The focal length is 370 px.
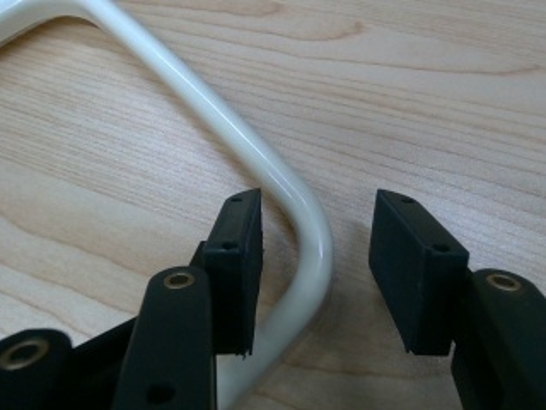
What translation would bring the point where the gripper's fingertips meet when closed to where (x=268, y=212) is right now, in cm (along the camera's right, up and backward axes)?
(-1.3, 0.4, -0.5)

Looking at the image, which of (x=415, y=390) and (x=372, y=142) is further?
(x=372, y=142)

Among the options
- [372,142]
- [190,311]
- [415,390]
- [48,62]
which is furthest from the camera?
[48,62]

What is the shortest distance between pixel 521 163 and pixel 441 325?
0.247 ft

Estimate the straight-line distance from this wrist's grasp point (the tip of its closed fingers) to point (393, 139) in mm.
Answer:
42

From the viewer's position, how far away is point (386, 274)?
8.4 centimetres

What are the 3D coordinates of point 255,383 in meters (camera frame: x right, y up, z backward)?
(-0.005, -0.047, -0.098)

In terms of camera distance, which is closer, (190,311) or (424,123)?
(190,311)

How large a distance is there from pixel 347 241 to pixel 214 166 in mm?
50

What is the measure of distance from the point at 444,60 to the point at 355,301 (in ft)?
0.307

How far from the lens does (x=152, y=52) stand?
13.4 cm

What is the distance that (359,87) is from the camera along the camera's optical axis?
0.132 m

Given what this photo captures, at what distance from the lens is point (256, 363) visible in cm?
9.8

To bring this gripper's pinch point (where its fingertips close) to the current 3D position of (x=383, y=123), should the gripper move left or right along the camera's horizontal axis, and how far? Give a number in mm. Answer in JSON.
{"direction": "right", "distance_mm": 26}

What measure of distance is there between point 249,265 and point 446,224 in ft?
0.225

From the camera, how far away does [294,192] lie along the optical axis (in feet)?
0.368

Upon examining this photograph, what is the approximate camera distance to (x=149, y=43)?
13.5cm

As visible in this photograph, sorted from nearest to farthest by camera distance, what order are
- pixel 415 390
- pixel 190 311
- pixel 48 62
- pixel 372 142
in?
pixel 190 311, pixel 415 390, pixel 372 142, pixel 48 62

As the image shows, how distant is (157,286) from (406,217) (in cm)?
5.1

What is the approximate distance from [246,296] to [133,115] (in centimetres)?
9.1

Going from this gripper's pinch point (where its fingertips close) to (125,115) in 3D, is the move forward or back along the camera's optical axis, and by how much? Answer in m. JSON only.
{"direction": "forward", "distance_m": 0.022}

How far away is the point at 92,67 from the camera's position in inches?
5.62

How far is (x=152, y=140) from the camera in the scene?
129 mm

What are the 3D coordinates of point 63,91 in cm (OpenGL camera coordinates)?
(-7.8, 4.2, -14.0)

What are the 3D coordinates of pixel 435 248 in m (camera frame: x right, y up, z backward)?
(0.031, -0.008, -0.070)

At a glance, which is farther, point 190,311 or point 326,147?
point 326,147

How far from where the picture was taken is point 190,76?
0.131 metres
